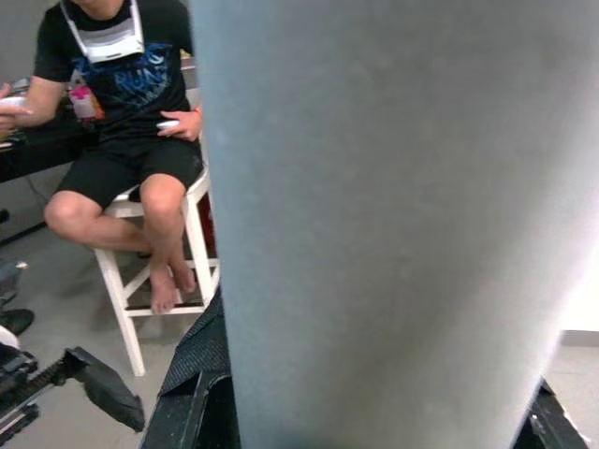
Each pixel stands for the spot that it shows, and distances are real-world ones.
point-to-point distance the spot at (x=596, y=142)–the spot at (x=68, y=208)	45.4 inches
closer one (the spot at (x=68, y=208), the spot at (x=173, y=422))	The spot at (x=173, y=422)
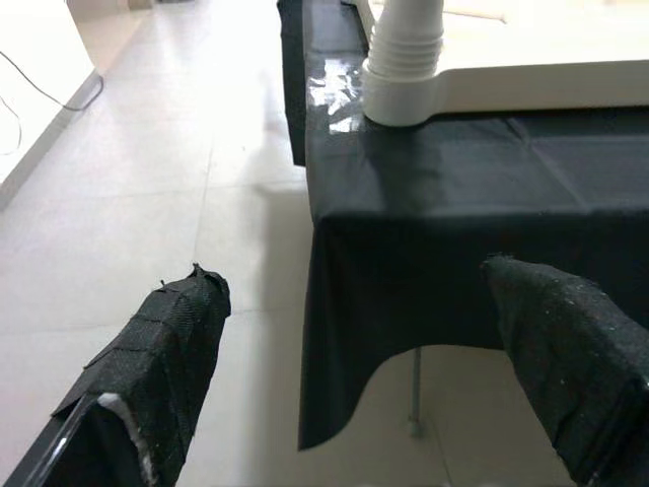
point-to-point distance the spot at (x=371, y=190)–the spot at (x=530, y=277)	7.1 inches
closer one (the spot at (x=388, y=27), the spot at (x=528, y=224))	The spot at (x=528, y=224)
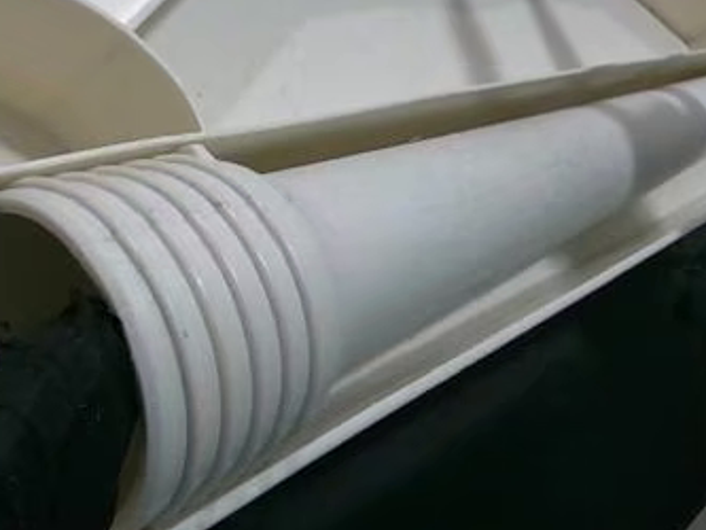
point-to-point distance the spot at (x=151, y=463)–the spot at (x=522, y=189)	3.7 inches
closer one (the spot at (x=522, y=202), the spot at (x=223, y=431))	The spot at (x=223, y=431)
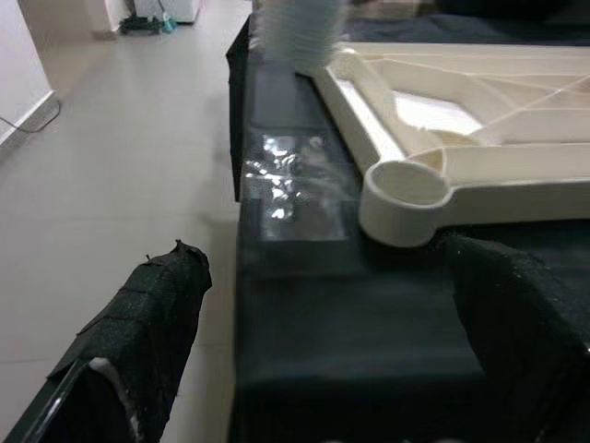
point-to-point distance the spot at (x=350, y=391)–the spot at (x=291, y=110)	12.3 inches
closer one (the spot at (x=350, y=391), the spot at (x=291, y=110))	The spot at (x=350, y=391)
